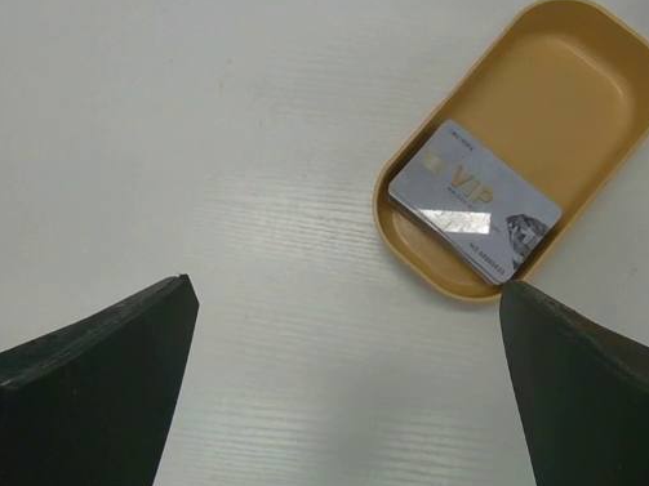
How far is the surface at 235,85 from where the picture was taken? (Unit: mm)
373mm.

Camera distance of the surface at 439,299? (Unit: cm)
34.4cm.

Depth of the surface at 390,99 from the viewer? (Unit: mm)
360mm.

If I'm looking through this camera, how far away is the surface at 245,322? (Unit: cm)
35.7cm.

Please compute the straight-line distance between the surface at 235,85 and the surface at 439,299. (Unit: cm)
19.3cm.

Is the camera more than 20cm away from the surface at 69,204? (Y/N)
Y.

